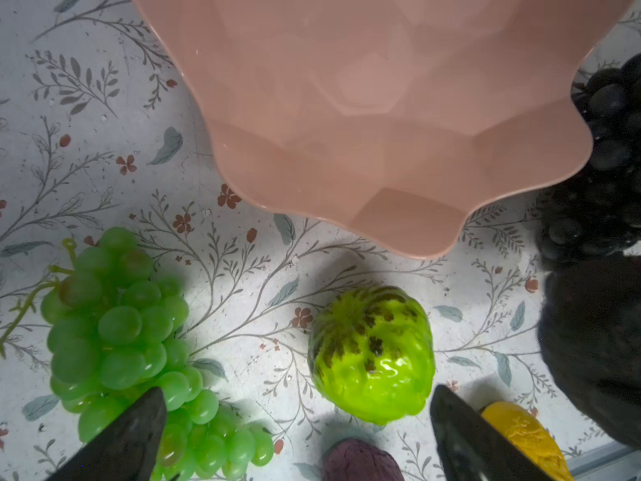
Does nudging the lime-green fruit near 370,355 on its left side, as the camera sees it, move it closer or farther, relative to the green grapes near 116,331?
Options: farther | closer
=> farther
If this image had been mistakenly mirrored left-to-right, on which side of the green grapes near 116,331 would the lime-green fruit near 370,355 appear, left or right?
Options: left | right
=> left
Someone mistakenly called the smaller of these two the bigger one. Which did they call bigger, the green grapes near 116,331 or the lime-green fruit near 370,355?
Options: the lime-green fruit | the green grapes
=> the green grapes
Held up at the same distance, which would hide a larger area of the wall behind it, the lime-green fruit near 370,355 or the green grapes near 116,331?
Options: the green grapes | the lime-green fruit
=> the lime-green fruit
